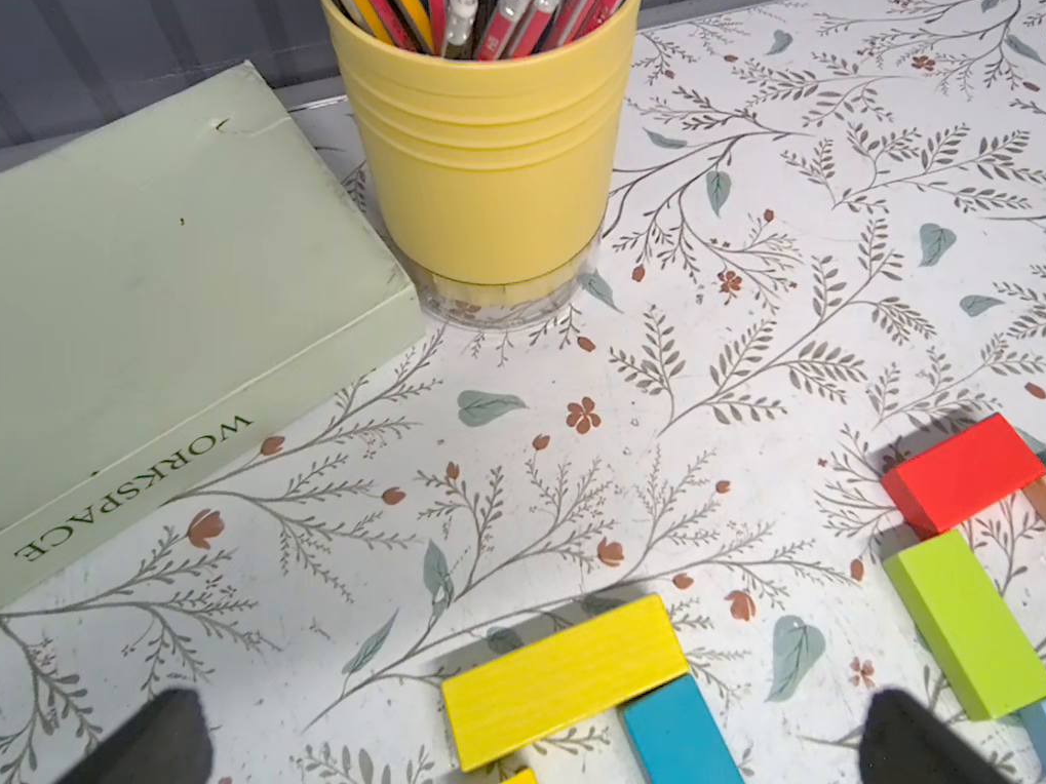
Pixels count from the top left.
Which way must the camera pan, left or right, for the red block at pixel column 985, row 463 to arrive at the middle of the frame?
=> right
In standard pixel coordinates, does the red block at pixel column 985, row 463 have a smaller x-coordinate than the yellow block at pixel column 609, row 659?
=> no
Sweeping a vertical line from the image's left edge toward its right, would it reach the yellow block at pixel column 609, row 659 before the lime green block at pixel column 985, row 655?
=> yes
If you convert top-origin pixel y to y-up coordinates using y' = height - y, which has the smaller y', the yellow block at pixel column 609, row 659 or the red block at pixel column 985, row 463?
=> the yellow block
